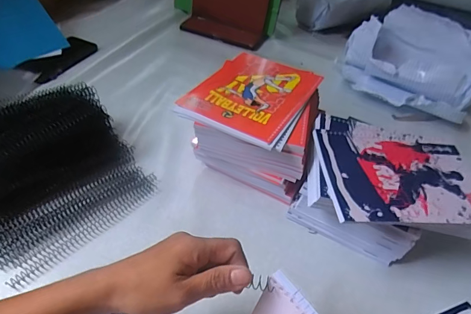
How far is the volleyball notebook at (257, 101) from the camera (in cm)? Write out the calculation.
Edge pixels: (174, 109), (322, 77)
Real span ≈ 21.8 cm
Span in the image = √((322 − 174)² + (109 − 77)²) = 151 px
Focal length ≈ 350 px
Depth = focal length × real span / span in the image = 350 × 21.8 / 151 = 50.5 cm
